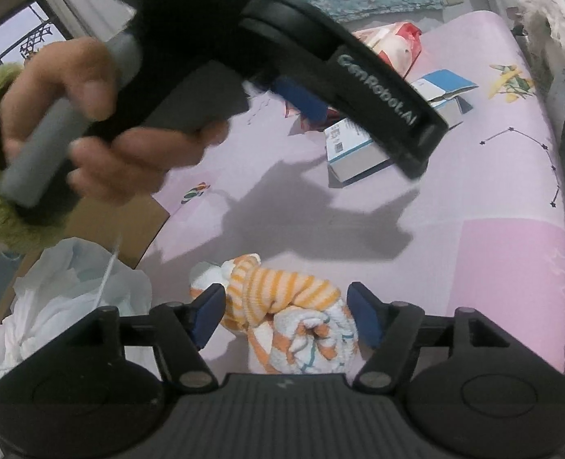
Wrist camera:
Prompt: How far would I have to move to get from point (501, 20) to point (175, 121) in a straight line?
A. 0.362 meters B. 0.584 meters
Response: A

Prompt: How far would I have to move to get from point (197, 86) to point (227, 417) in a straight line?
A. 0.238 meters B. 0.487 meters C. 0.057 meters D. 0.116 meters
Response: D

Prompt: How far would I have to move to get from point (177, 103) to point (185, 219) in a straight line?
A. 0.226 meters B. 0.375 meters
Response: A

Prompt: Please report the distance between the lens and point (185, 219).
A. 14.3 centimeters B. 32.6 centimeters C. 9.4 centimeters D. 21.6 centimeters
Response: B

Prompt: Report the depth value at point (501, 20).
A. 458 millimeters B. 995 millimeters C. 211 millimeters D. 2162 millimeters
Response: C

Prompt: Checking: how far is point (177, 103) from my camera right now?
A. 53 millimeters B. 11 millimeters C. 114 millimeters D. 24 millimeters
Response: C

